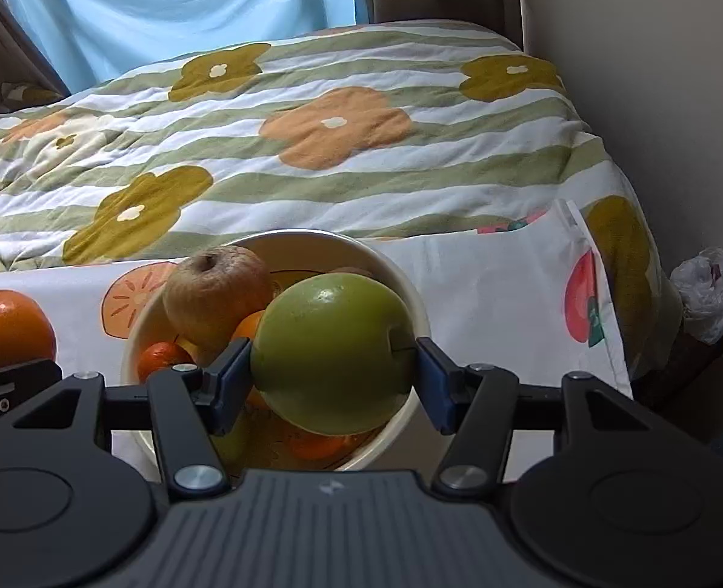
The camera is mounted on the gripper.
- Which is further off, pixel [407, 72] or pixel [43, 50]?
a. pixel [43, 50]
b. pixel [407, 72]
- a. pixel [43, 50]
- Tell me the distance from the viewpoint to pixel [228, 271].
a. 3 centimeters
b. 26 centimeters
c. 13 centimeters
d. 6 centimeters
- b. 26 centimeters
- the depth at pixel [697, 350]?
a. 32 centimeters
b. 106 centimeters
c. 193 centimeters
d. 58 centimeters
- d. 58 centimeters
